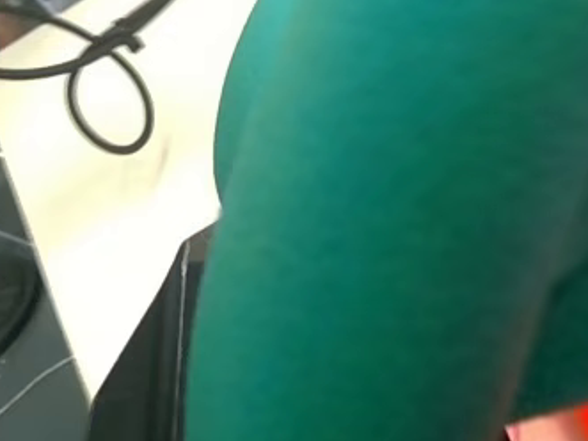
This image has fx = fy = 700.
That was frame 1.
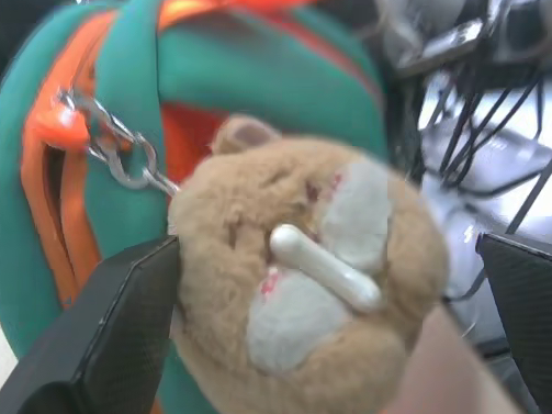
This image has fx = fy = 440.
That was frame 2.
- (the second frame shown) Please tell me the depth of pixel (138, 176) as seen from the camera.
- Its depth is about 4.4 in.
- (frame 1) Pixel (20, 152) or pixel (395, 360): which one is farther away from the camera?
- Pixel (20, 152), by depth.
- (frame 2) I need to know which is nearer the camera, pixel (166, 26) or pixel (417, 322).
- Pretty sure it's pixel (417, 322).
